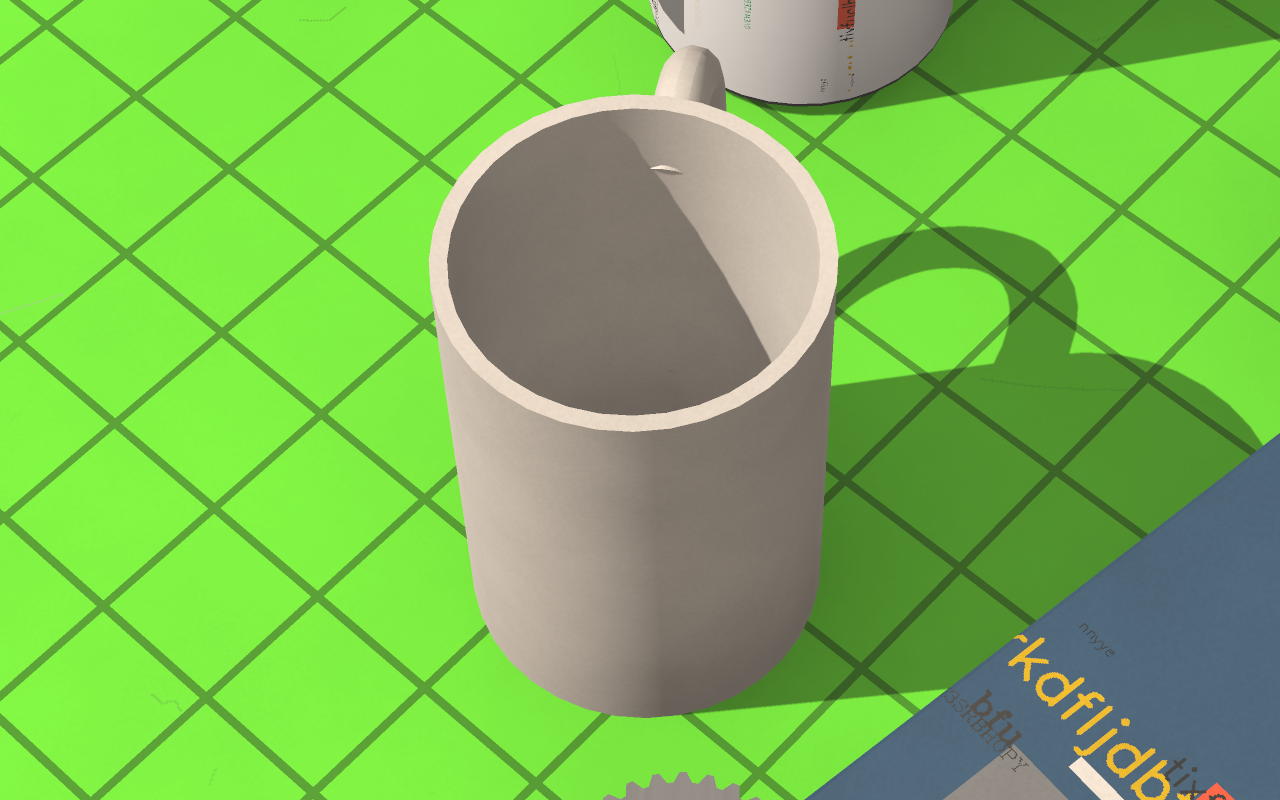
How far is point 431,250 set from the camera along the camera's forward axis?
490 millimetres

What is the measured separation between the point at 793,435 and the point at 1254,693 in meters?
0.088

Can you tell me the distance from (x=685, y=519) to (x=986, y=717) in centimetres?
6.7

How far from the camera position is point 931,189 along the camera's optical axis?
0.620 meters

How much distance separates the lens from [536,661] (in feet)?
1.813

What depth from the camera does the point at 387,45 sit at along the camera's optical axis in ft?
2.112

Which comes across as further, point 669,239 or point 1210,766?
point 669,239

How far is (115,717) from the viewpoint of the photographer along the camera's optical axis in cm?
56.0

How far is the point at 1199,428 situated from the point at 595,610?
0.138 m

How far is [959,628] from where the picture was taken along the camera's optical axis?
0.566 metres

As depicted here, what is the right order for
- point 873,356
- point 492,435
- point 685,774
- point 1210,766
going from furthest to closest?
point 873,356 > point 685,774 > point 492,435 > point 1210,766

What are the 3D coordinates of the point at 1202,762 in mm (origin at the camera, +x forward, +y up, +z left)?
(451, -55, -85)

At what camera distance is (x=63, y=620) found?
1.873ft

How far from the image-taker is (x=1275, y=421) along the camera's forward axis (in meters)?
0.588

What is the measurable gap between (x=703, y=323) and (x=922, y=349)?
6.3cm

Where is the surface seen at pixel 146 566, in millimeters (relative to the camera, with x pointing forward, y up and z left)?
(577, -32, 95)

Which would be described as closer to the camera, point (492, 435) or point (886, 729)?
point (492, 435)

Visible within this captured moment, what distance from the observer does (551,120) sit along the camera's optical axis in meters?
0.503

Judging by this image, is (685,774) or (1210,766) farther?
(685,774)

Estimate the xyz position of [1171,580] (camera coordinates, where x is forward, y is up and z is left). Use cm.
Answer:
(46.8, -2.8, -8.3)

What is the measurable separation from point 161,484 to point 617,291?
0.104m

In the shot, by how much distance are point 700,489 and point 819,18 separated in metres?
0.149

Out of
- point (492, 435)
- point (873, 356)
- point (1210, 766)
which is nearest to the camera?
point (1210, 766)
